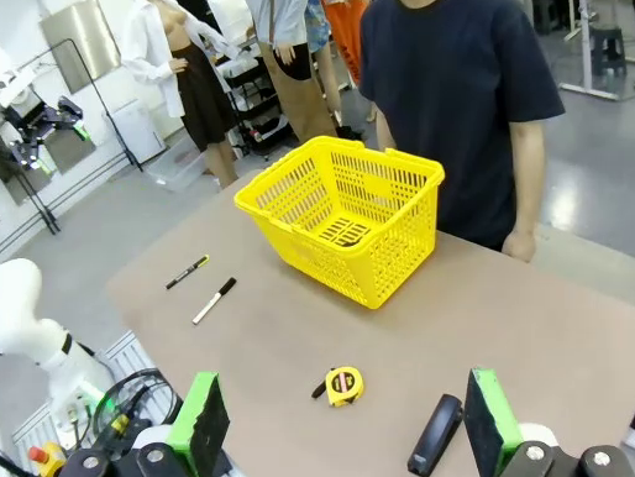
How distant is the surface at (576, 58) from the surface at (150, 5)? Reply in plain English.

Best guess: 3.57 m.

Under 6 m from the camera, the surface at (576, 58)?

yes

What's the camera's distance to the surface at (62, 156)? Reply in plain English.

It's about 3.91 m away.

The surface at (101, 253): how much farther than the surface at (416, 476)? Reply in plain English.

Looks like 2.59 m.

How far is the surface at (150, 5) from me, looking through this camera? Reply in plain English.

Approximately 2.07 m.

What distance is there between the surface at (101, 253) and the surface at (62, 156)? Reply in plain English.

Approximately 1.50 m.

Please verify whether the lens is less than 0.4 m from the surface at (171, 287).

no

